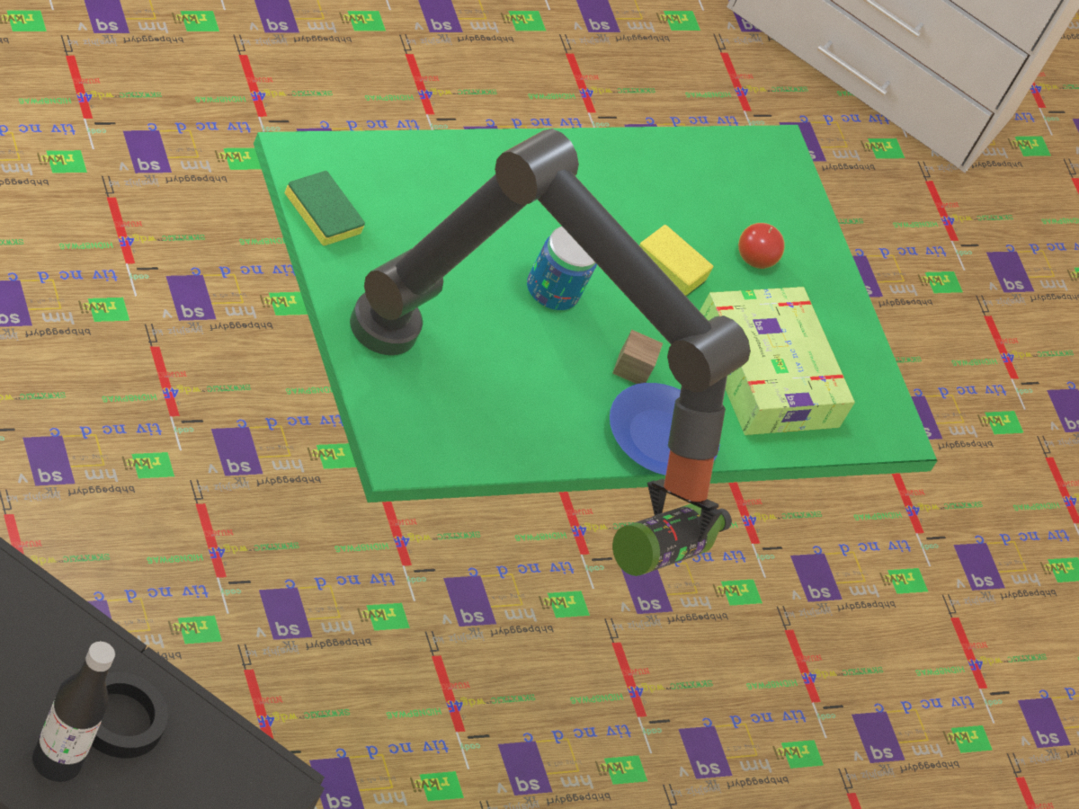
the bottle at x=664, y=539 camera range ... 5.2 meters
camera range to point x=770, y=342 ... 5.6 meters
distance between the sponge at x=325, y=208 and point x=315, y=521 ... 0.9 meters
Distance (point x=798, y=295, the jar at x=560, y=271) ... 0.4 meters
